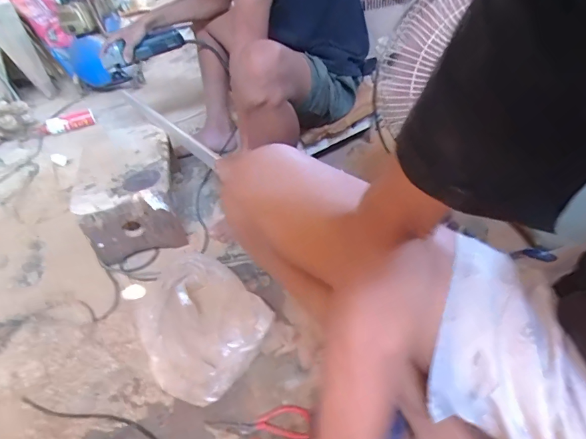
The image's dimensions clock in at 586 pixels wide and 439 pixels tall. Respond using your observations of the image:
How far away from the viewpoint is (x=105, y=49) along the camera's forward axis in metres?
1.168

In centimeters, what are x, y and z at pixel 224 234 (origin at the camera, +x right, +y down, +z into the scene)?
(-18.0, 3.9, 107.0)

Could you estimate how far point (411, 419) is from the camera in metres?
0.499

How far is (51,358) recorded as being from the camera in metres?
0.838

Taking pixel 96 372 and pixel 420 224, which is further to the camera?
pixel 96 372

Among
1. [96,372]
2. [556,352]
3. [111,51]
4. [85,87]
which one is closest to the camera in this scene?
[556,352]

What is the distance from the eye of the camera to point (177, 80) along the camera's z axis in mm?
2125

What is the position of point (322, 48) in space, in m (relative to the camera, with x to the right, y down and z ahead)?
(0.072, -0.416, 0.990)

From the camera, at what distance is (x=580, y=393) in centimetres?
34.7

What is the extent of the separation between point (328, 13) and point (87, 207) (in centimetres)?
73.5

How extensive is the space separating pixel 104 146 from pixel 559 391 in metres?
1.132

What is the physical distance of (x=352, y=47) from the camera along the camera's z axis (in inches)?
42.37

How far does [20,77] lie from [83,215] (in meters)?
1.774

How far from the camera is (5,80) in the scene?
2.027 metres

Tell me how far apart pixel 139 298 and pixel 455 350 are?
76.4cm

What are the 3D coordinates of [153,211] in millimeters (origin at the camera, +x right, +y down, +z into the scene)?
(-337, -18, 982)

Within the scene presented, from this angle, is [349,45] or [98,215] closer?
[98,215]

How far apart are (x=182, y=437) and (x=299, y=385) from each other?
22.0 cm

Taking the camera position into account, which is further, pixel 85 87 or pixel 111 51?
pixel 85 87

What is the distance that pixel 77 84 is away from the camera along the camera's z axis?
2.167 m

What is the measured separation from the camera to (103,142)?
3.775ft

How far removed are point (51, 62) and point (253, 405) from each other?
2245 millimetres

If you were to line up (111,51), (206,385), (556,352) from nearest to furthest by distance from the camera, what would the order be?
(556,352) < (206,385) < (111,51)
